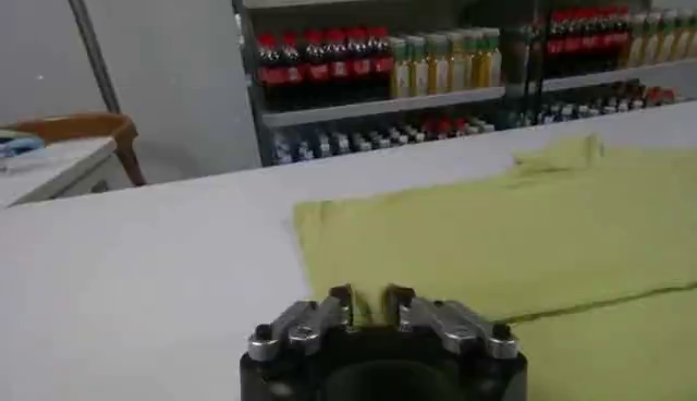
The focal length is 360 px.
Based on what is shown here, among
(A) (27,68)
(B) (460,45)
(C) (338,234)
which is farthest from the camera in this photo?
(A) (27,68)

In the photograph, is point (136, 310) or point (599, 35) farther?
point (599, 35)

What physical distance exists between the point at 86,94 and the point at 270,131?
0.85m

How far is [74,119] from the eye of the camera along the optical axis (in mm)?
1337

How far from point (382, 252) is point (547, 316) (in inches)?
4.97

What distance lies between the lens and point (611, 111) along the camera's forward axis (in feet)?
4.90

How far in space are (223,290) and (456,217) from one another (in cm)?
21.5

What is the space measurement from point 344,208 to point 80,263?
9.91 inches

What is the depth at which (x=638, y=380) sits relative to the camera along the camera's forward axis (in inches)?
6.97

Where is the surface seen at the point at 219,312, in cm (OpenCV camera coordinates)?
(-9.2, 7.5, 25.2)

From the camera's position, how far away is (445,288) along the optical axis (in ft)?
0.82

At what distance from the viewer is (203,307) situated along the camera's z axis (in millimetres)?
257

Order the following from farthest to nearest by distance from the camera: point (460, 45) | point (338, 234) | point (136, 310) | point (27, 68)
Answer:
point (27, 68) > point (460, 45) > point (338, 234) > point (136, 310)

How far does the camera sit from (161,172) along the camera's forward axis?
173.6cm

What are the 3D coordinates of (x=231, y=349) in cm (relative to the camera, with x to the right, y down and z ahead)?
(-7.3, 8.9, 22.0)

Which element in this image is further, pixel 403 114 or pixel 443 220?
pixel 403 114

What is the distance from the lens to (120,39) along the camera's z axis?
1.49 metres

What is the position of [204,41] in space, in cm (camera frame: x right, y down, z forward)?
(-62.7, -70.3, 154.0)

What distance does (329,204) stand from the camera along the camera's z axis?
0.38 metres

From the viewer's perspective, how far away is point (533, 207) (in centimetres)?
34.3

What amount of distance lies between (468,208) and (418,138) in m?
1.03

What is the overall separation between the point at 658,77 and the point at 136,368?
98.27 inches
